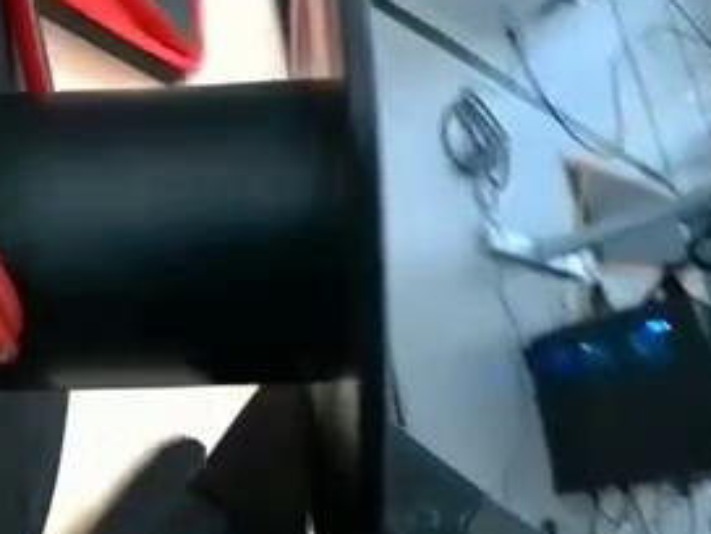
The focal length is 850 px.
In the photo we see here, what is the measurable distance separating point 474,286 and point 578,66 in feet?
5.892

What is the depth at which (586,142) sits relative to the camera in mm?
3713

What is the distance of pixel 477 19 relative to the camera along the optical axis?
10.560 ft

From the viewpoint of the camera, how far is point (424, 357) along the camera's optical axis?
2166 mm

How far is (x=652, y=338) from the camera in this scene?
2467 mm

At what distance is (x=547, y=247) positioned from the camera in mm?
2918

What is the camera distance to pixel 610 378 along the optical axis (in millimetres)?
2502

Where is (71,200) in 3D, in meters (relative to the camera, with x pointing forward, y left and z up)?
(0.088, 0.031, 0.007)

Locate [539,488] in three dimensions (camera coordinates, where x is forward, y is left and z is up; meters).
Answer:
(2.428, -0.498, -0.611)

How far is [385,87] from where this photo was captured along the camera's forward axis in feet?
8.064

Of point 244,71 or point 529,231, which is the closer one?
point 244,71

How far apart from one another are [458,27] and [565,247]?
850 mm

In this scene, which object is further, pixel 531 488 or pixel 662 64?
pixel 662 64

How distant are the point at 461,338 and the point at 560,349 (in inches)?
15.98

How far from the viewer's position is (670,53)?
207.98 inches

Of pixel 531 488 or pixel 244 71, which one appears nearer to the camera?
pixel 244 71

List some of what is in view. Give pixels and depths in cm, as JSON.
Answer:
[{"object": "black reel", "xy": [137, 231], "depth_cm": 8.9}]
